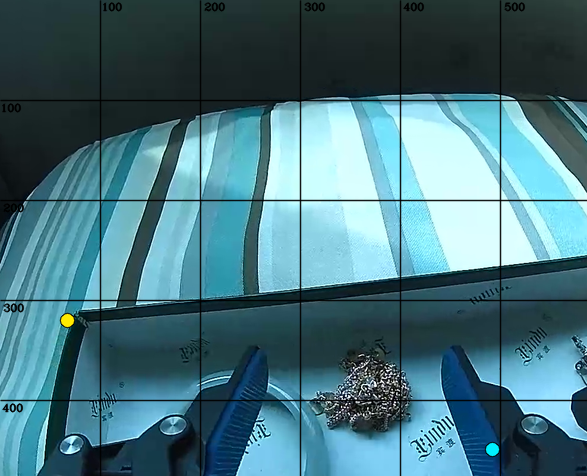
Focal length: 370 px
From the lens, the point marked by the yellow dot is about 20.8 centimetres away.
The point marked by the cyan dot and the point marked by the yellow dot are 24.5 centimetres apart.
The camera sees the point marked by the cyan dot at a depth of 6.3 centimetres.
